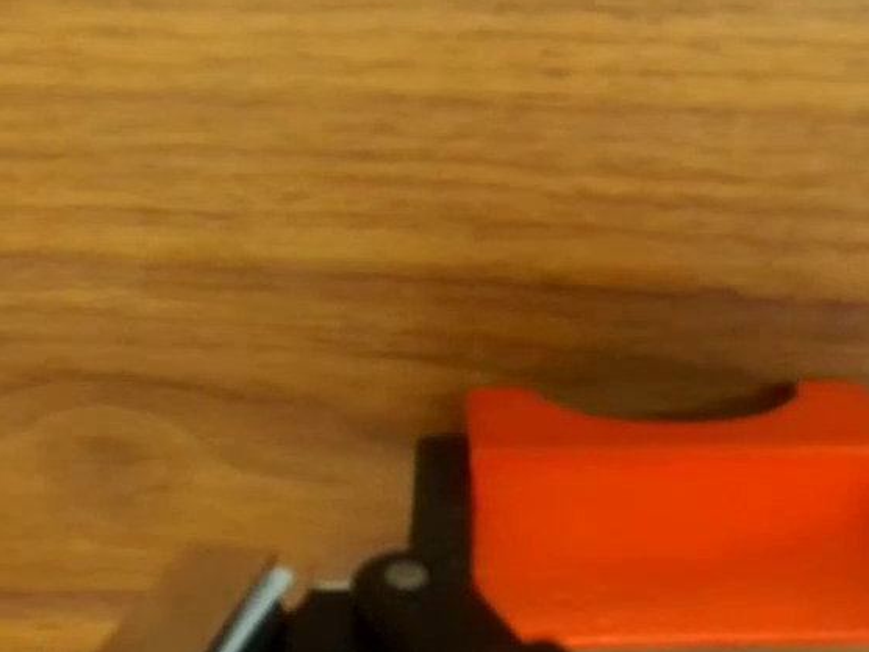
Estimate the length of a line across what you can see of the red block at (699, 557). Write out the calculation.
Real size ≈ 3.1 cm
Edges: (696, 420), (701, 647)
Size in pixels = √((701 - 696)² + (647 - 420)²) = 227 px
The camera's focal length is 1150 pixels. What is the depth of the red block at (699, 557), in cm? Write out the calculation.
Depth = focal length · real size / size in pixels = 1150 · 3.1 / 227 = 15.7 cm
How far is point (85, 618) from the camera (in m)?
0.191
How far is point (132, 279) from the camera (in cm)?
17.5
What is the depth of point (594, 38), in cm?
16.6
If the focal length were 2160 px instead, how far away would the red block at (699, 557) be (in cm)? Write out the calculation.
Depth = focal length · real size / size in pixels = 2160 · 3.1 / 227 = 29.5 cm
